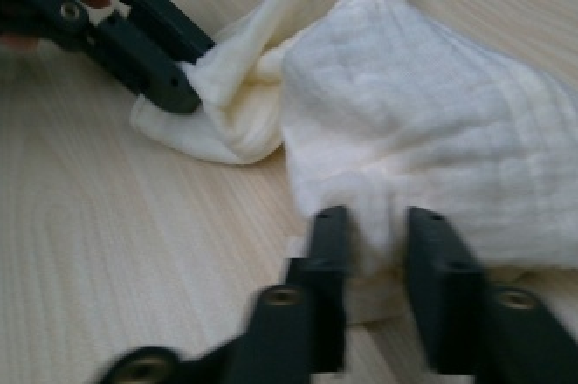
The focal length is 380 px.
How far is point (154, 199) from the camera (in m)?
0.156
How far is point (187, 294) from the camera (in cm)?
13.3
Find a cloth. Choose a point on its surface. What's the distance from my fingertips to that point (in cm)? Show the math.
Where the fingertips would meet: at (367, 238), depth ≈ 11.2 cm
Cloth: at (425, 123), depth ≈ 9.8 cm
Ahead = object depth − fingertip depth = 9.8 − 11.2 = -1.4 cm
Right of the fingertips ≈ 1.4 cm
Down from the fingertips ≈ -3.1 cm
Straight-line distance = √(ahead² + right² + down²) = √((-1.4)² + 1.4² + (-3.1)²) = 3.7 cm
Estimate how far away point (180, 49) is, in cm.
15.4
